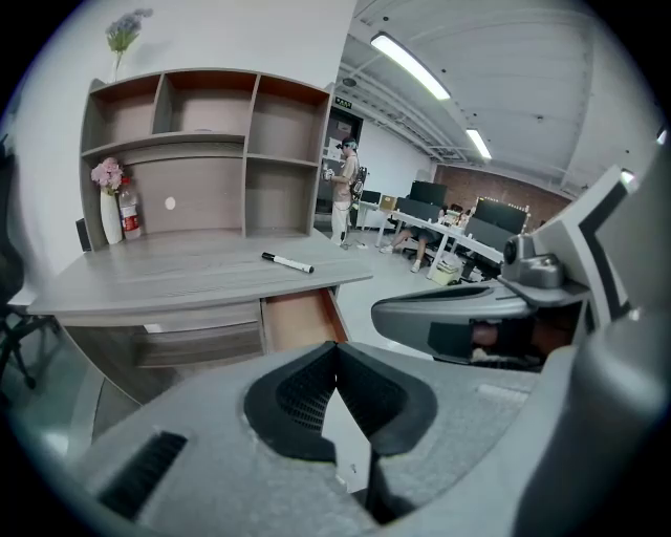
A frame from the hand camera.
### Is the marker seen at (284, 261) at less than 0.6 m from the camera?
Yep.

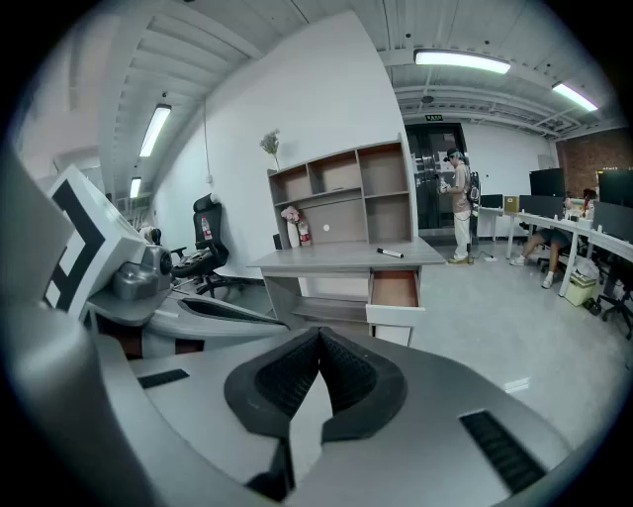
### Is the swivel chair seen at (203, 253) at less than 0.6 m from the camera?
Nope.

